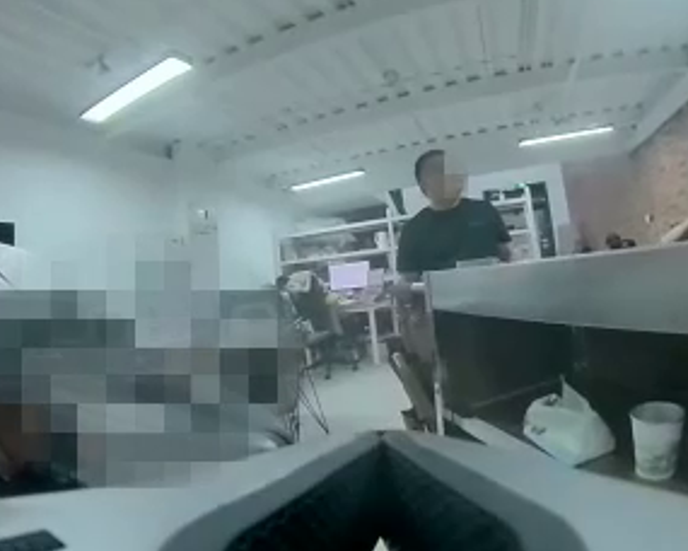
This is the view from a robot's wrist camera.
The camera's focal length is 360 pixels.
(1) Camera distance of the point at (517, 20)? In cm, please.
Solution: The depth is 201.8 centimeters.
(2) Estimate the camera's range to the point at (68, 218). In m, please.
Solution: 2.964 meters.
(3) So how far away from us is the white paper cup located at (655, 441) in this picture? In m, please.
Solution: The camera is 0.332 meters from the white paper cup located at (655, 441).
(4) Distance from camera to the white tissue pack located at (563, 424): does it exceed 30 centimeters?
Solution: Yes.
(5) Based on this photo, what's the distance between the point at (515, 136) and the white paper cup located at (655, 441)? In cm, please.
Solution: I get 416.3 centimeters.
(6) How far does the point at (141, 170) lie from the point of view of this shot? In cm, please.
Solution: About 364.2 centimeters.
